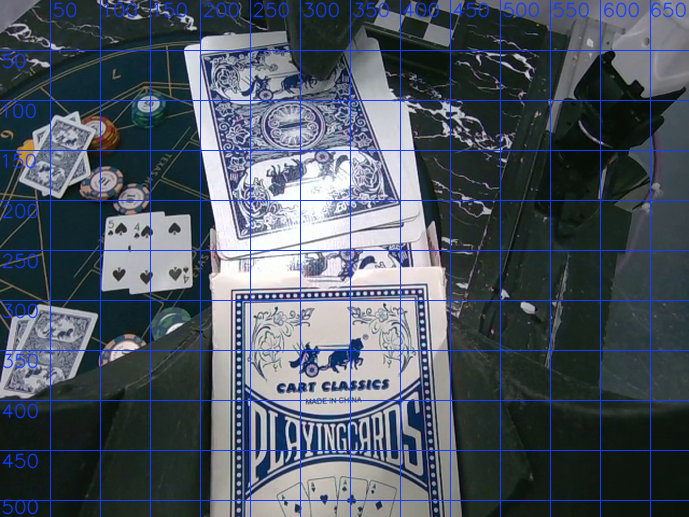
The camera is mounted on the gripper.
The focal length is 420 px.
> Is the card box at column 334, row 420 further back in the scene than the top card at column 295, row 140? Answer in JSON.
{"estimate": false}
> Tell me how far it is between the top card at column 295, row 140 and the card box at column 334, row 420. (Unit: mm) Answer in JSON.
{"estimate_mm": 88}
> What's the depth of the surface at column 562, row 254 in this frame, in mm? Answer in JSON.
{"estimate_mm": 491}
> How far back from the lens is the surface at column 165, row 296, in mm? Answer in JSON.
{"estimate_mm": 431}
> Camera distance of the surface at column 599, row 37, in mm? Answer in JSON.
{"estimate_mm": 655}
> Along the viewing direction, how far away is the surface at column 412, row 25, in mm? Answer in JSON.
{"estimate_mm": 581}
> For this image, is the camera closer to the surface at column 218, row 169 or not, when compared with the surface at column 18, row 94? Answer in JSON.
{"estimate": true}
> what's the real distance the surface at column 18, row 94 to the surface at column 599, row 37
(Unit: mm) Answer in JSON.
{"estimate_mm": 837}
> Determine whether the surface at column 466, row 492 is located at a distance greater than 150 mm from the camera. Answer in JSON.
{"estimate": false}
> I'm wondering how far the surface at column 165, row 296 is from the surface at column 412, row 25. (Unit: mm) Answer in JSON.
{"estimate_mm": 484}
